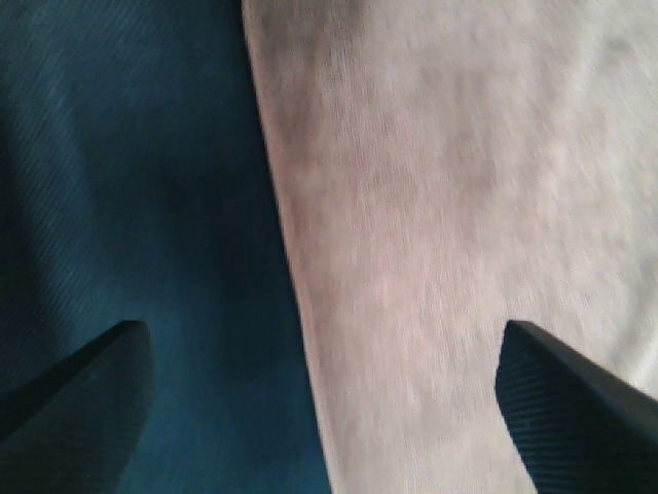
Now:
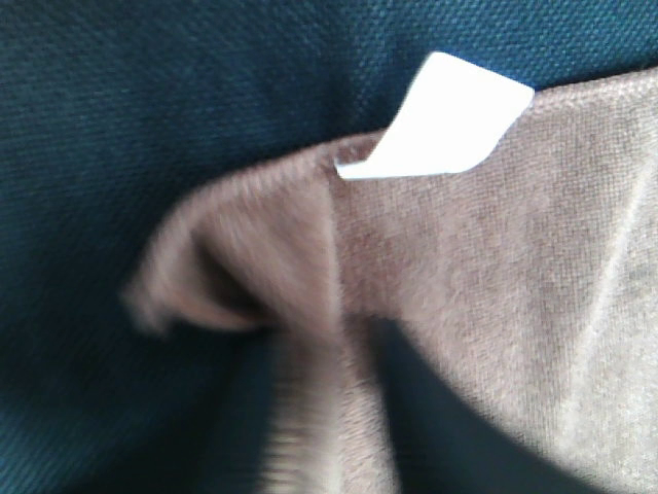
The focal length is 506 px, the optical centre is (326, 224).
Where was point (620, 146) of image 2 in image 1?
out of view
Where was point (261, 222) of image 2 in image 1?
out of view
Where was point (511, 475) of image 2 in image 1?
on the gripper
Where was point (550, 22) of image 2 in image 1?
out of view
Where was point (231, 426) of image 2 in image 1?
on the gripper
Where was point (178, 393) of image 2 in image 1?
on the gripper
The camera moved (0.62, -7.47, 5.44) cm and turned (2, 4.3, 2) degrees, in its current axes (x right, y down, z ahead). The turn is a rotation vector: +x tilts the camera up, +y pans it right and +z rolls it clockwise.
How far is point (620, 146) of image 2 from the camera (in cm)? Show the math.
In image 1: out of view, so can't triangulate
Depth by eye ≈ 12.7 cm
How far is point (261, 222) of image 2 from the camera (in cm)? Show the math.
In image 1: out of view, so can't triangulate
Depth by eye ≈ 10.2 cm
